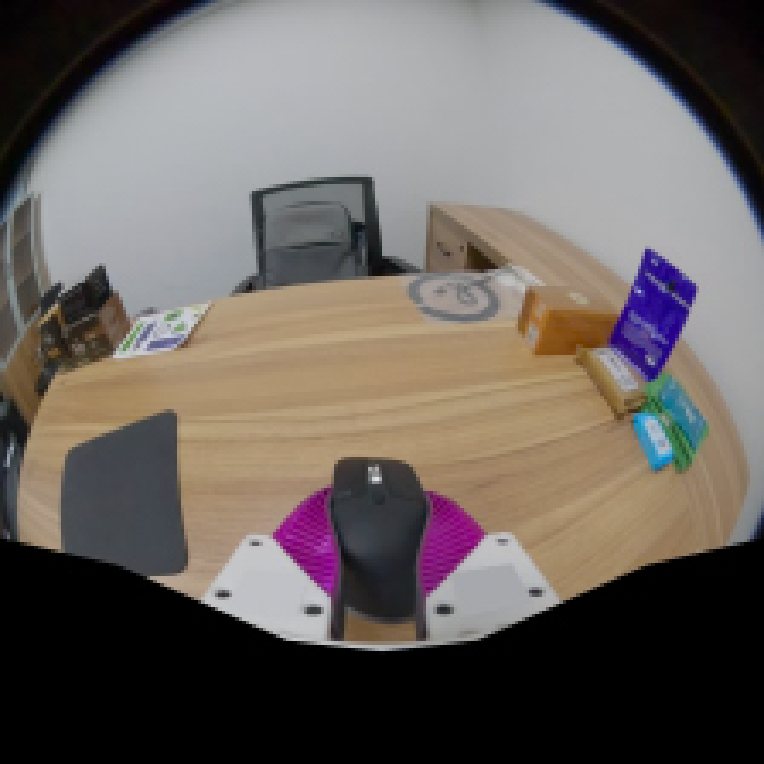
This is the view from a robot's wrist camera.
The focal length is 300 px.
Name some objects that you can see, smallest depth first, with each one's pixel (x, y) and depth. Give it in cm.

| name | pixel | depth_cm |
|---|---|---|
| brown cardboard box | [608, 370] | 31.4 |
| brown cardboard box | [554, 318] | 33.9 |
| white printed booklet | [158, 332] | 43.3 |
| black office chair | [312, 230] | 79.4 |

